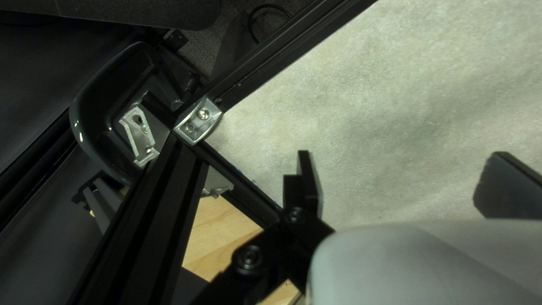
1. Distance from the spot at pixel (175, 148) to the black frame rail seen at (271, 57)? Measure in inches.
~3.6 inches.
2. What's the camera's distance to the metal corner bracket seen at (199, 120)? Measure in inches.
~8.9 inches.
3. is the spot at pixel (175, 42) closer than 20 inches to the camera
Answer yes or no.
No.
4. What's the length of the vector from the metal corner bracket seen at (199, 120) to the spot at pixel (271, 95)? Measure in inches.
~2.3 inches.
5. Given the black frame rail seen at (271, 57) and the spot at pixel (462, 193), return the one farther from the camera.
The spot at pixel (462, 193).
